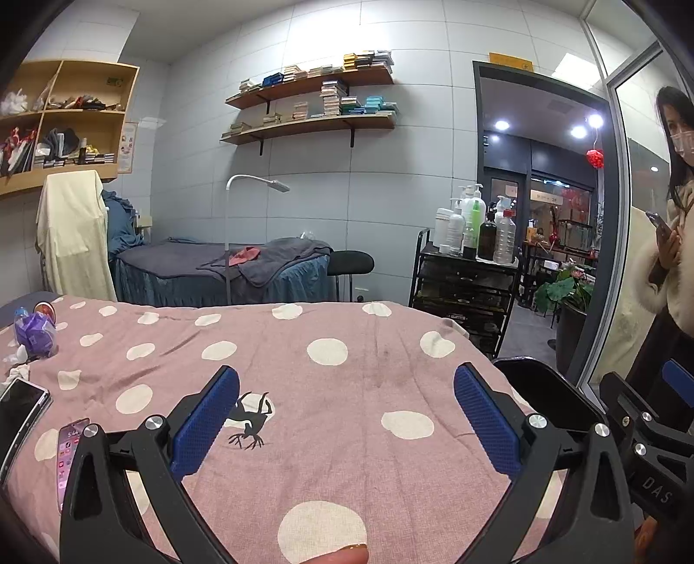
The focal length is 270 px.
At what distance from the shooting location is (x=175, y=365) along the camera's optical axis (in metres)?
0.375

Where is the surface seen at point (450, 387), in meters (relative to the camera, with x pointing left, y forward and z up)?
(-0.148, 0.347, -0.141)

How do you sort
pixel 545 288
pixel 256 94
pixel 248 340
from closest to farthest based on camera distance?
1. pixel 248 340
2. pixel 256 94
3. pixel 545 288

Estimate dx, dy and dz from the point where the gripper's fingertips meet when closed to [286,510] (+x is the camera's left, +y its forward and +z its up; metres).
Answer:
(0.051, 0.028, -0.146)

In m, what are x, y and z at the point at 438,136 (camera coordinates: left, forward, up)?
(-0.502, 1.246, 0.853)

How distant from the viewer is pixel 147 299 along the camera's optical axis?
49.76 inches

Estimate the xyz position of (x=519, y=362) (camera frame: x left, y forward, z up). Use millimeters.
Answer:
(-393, 502, -165)

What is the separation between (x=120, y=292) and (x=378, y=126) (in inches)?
81.61

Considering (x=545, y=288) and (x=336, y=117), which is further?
(x=545, y=288)

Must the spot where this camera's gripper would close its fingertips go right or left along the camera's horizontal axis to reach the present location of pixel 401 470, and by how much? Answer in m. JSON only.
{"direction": "right", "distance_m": 0.051}

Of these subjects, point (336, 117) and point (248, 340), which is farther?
point (336, 117)

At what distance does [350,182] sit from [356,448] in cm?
148.6

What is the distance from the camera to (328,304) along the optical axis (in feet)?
2.040

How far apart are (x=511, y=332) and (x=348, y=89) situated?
8.979 ft

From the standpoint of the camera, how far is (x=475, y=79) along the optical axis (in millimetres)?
1051

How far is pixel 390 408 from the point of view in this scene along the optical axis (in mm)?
337

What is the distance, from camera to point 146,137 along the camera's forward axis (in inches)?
77.77

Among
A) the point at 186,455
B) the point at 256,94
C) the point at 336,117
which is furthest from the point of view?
the point at 256,94

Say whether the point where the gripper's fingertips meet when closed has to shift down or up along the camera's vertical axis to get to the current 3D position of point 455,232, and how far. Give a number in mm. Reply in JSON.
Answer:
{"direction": "up", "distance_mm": 238}

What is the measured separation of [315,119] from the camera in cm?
128.8

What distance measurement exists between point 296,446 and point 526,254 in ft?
14.534

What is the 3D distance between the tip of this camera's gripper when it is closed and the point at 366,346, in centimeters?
33.3

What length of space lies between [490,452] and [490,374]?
34.8 centimetres

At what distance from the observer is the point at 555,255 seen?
127.15 inches

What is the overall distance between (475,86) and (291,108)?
3.963ft

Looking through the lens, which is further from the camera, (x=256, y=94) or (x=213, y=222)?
(x=213, y=222)

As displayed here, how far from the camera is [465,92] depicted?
1103 mm
